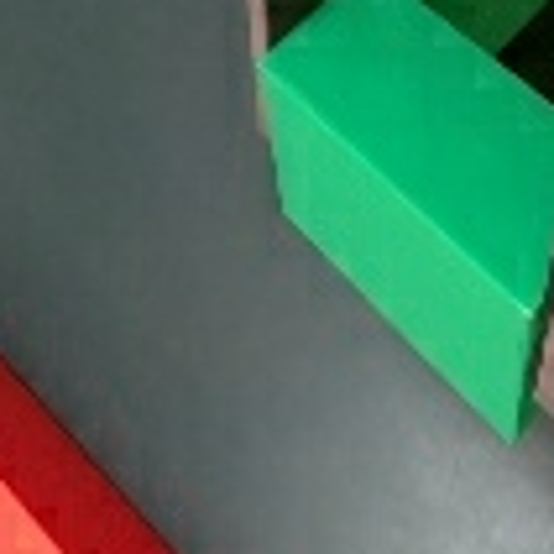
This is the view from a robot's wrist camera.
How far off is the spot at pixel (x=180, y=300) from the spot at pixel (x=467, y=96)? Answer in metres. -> Approximately 0.138 m.
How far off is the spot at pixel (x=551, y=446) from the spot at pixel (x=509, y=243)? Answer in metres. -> Approximately 0.094 m.
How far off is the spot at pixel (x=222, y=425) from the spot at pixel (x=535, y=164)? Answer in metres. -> Approximately 0.138 m.
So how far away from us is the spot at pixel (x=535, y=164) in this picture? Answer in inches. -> Approximately 5.5 in.
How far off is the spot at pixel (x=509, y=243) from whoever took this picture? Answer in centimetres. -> Approximately 13.1 cm.
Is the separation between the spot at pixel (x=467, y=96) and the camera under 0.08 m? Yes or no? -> No.
